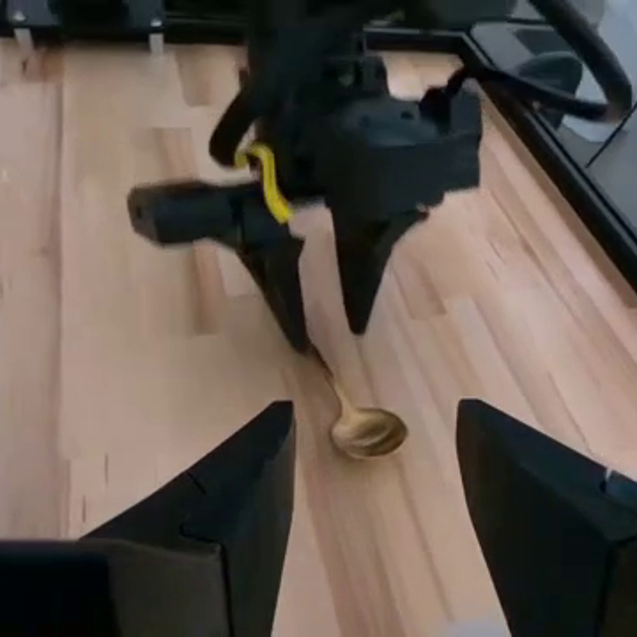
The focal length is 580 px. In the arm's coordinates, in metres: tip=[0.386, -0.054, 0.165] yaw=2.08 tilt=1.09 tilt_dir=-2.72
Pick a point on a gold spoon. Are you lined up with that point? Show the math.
Gold spoon: pixel (367, 430)
Where the gripper would land if lowered straight down: below the picture
Gap right in the picture ≈ 0.035 m
Gap up in the picture ≈ 0.096 m
Picture right, in the arm's axes = (cos(yaw), sin(yaw)) = (cos(2.08), sin(2.08)) = (-0.487, 0.873)
Picture up, in the arm's axes = (-sin(yaw), cos(yaw)) = (-0.873, -0.487)
Move = gap right * picture right + gap up * picture up = 0.035 * (-0.487, 0.873) + 0.096 * (-0.873, -0.487) = (-0.101, -0.016) m
New position = tip + move = (0.386, -0.054) + (-0.101, -0.016) = (0.285, -0.070) m
Length of the move = sqrt((-0.101)^2 + (-0.016)^2) = 0.102 m
Lined up (within 0.02 m)? 0.102 >= 0.02, so no
